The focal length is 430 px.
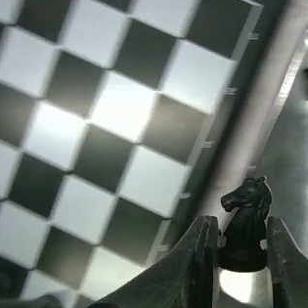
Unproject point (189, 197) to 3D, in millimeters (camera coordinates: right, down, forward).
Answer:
(20, 25, 241)

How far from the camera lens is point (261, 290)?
0.242 meters

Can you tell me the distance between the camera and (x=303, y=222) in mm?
233

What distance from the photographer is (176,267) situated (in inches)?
3.83

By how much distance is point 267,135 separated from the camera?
0.237 meters

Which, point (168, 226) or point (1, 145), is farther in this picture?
point (1, 145)

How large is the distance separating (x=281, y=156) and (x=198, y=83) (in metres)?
0.061

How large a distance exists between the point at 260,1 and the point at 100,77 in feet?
0.322

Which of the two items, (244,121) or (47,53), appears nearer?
(244,121)

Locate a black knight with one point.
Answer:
(247, 200)

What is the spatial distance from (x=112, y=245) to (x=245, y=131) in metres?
0.102

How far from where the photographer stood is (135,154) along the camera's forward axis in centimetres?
24.9

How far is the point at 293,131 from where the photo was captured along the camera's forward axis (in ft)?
0.761

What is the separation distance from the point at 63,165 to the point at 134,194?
45 mm

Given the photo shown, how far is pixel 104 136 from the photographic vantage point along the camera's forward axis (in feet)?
0.835

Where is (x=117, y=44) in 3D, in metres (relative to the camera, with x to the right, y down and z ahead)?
(-0.019, -0.060, 0.249)

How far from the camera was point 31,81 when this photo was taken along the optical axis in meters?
0.267

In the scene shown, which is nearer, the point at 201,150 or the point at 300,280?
the point at 300,280

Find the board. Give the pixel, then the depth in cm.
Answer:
(37, 80), 26.6 cm
